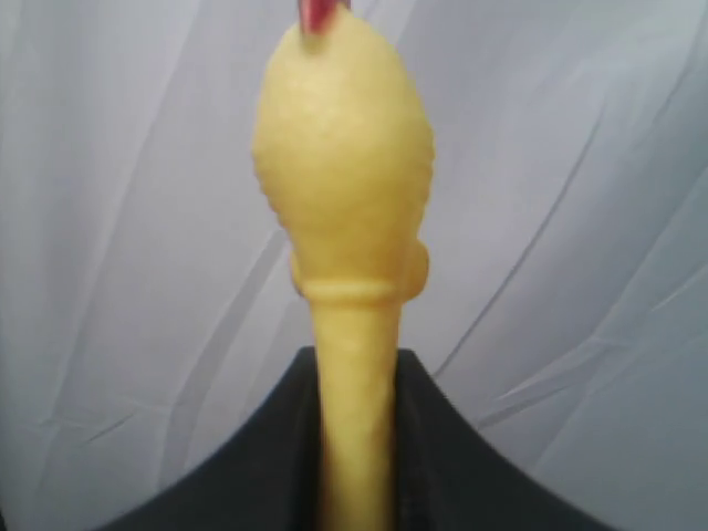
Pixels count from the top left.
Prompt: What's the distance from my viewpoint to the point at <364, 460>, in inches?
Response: 3.9 in from the camera.

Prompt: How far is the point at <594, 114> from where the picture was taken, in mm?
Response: About 380 mm from the camera.

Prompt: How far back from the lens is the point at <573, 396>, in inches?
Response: Its depth is about 18.4 in.

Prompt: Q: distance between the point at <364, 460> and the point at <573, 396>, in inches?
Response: Roughly 16.6 in.

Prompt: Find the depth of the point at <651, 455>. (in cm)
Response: Approximately 48.8 cm.

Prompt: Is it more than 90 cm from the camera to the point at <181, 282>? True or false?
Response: false

